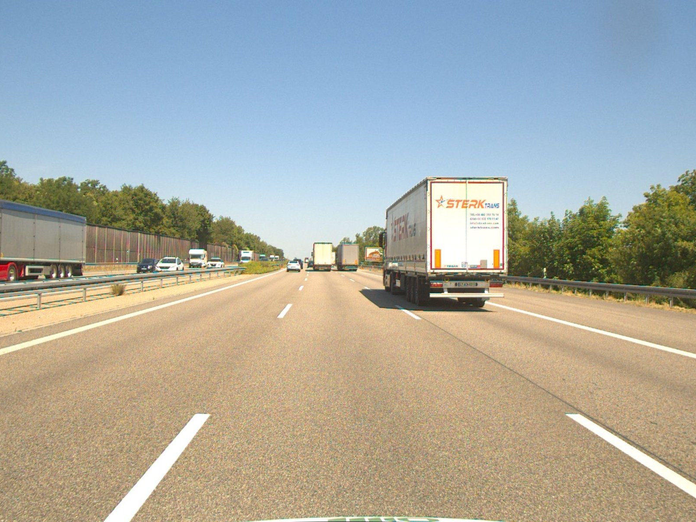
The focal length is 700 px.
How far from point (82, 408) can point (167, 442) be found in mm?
1614

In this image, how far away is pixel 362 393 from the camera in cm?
812

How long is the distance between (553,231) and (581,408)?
4260 centimetres

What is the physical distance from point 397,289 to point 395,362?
21.0 meters

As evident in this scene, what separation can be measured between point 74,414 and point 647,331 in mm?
13657

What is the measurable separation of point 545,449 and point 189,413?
3395 millimetres

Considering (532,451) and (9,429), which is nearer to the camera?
(532,451)

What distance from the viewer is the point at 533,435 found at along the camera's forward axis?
20.5 feet

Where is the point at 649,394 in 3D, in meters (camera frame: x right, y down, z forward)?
(3.57, 1.50, 8.32)

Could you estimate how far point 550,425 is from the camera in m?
6.66

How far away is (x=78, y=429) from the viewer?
6234 millimetres

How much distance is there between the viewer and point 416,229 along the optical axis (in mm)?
24906

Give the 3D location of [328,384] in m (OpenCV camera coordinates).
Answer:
(-0.24, 1.46, 8.75)

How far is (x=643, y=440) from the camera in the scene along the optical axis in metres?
6.02

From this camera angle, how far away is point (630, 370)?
10.0 meters

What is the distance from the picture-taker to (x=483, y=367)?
10.3 m

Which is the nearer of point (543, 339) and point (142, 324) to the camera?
point (543, 339)

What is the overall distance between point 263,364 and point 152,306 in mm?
13260

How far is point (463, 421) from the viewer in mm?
6708

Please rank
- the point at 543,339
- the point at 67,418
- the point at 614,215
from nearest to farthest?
the point at 67,418 → the point at 543,339 → the point at 614,215

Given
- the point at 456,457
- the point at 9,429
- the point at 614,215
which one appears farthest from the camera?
the point at 614,215

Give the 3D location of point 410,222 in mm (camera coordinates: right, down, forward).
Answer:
(2356, -1400, 26532)

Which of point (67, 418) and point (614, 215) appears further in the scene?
point (614, 215)
